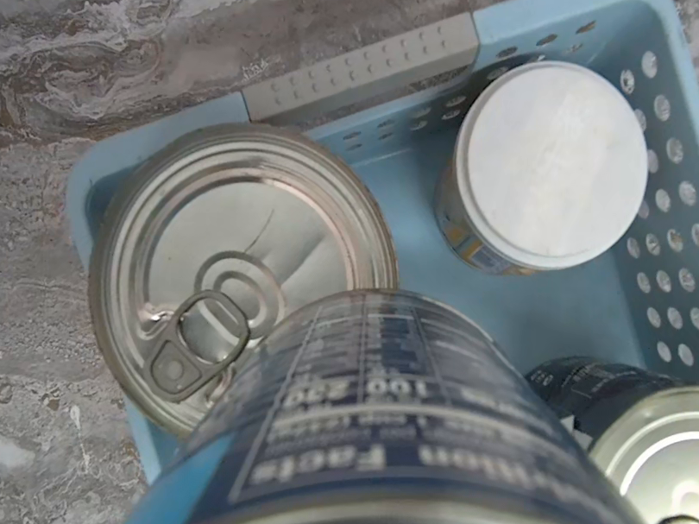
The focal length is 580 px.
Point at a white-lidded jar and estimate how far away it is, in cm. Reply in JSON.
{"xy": [540, 192], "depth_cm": 19.3}
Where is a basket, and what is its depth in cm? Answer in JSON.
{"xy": [609, 37], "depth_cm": 20.8}
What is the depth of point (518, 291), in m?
0.270
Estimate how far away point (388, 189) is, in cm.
26.9
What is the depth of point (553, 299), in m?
0.270
